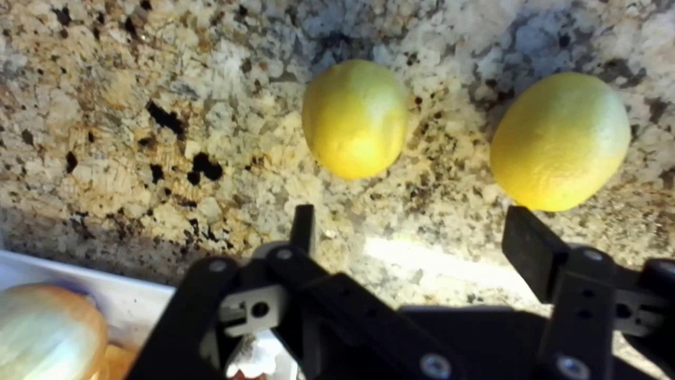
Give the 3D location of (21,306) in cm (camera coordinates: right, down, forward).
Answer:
(-21.3, 7.7, 25.9)

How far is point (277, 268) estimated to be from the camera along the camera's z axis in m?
0.112

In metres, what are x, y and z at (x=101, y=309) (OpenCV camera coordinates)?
(-0.195, 0.096, 0.317)

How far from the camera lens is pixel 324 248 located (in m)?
0.275

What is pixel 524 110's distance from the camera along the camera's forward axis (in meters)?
0.184

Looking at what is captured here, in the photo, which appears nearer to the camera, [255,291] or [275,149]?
[255,291]

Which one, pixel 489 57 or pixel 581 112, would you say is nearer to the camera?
pixel 581 112

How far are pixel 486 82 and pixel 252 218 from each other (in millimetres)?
175

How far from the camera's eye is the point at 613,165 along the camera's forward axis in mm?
176

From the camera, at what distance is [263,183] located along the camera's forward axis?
26.4cm

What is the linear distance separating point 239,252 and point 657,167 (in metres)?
0.271

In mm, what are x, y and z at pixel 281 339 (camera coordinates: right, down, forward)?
(-17, 44, 115)

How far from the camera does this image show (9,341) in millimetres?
247

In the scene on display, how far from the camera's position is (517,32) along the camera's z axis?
20.6cm

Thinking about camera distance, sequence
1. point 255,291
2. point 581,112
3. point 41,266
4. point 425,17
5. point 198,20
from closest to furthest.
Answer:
point 255,291
point 581,112
point 425,17
point 198,20
point 41,266

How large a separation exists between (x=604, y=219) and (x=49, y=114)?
0.373 m

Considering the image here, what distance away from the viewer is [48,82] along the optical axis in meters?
0.263

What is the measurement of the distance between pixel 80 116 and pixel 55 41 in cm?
4.9

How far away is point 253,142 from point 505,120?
0.498ft

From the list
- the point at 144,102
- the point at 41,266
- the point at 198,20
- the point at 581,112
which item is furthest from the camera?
the point at 41,266

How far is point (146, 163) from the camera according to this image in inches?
10.79

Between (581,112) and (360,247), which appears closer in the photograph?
(581,112)

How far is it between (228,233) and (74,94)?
0.139 m
